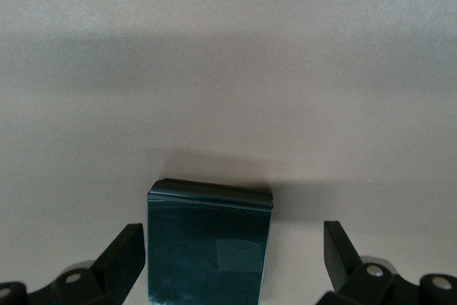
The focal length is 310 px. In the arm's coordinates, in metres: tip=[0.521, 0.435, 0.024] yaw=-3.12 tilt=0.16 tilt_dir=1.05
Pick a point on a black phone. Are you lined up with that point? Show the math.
Black phone: at (208, 250)
Where the gripper would land: (235, 221)
Offset right in the image ≈ -0.016 m
Offset up in the image ≈ -0.022 m
Image right, in the arm's axes = (cos(yaw), sin(yaw)) = (cos(-3.12), sin(-3.12)) = (-1.000, -0.022)
Image up, in the arm's axes = (-sin(yaw), cos(yaw)) = (0.022, -1.000)
Move = offset right * image right + offset up * image up = -0.016 * (-1.000, -0.022) + (-0.022) * (0.022, -1.000) = (0.016, 0.022) m
Target = tip + move = (0.521, 0.435) + (0.016, 0.022) = (0.537, 0.457) m
Distance to move = sqrt(0.016^2 + 0.022^2) = 0.027 m
Lined up (within 0.02 m)? 0.027 >= 0.02, so no
